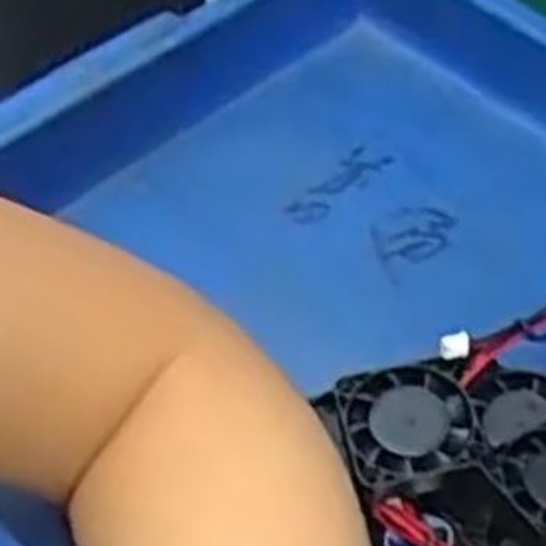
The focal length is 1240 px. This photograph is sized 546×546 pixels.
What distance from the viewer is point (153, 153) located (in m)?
0.48

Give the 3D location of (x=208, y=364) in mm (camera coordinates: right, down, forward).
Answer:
(-17, 24, 333)

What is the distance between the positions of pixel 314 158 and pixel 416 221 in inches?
1.96

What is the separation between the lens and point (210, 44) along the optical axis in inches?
19.66

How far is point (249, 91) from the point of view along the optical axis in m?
0.51

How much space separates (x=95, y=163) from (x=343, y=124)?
99mm

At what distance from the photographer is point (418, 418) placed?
38.0 centimetres

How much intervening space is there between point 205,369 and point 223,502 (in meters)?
0.04

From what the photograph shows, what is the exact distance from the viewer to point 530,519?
0.34 m

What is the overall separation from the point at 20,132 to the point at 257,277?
10.4 cm

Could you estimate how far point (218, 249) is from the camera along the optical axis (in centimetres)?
47.1

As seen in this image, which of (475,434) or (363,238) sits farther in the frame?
(363,238)

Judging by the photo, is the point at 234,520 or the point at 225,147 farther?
the point at 225,147

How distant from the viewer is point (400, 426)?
1.243 feet

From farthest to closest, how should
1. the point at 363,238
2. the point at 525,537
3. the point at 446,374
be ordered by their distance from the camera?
1. the point at 363,238
2. the point at 446,374
3. the point at 525,537

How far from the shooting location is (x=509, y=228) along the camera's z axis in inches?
18.46

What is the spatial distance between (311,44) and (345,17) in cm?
2.0

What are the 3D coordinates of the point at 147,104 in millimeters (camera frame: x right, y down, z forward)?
(-49, -66, 494)

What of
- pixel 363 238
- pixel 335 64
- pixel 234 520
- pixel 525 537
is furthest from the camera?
pixel 335 64

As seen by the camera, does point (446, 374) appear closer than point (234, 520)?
No

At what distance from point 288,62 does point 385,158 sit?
62mm

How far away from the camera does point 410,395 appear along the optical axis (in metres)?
0.38

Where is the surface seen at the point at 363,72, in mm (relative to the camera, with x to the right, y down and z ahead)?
(38, -84, 519)
